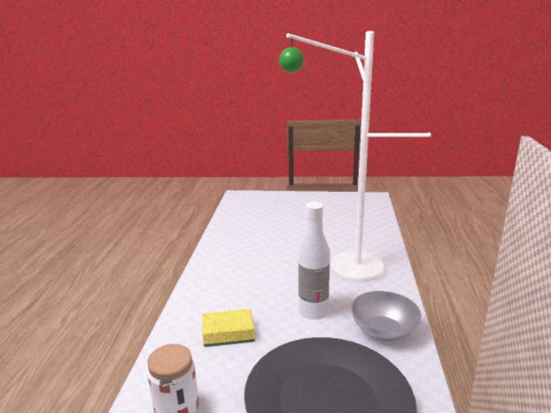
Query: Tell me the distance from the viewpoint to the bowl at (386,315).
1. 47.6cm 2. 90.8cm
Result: 2
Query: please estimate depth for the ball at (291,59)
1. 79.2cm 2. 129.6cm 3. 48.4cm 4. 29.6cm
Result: 1
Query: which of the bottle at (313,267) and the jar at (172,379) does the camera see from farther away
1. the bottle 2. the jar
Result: 1
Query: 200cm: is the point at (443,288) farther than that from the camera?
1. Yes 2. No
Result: 1
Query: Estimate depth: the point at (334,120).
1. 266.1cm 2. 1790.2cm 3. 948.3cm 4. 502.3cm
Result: 1
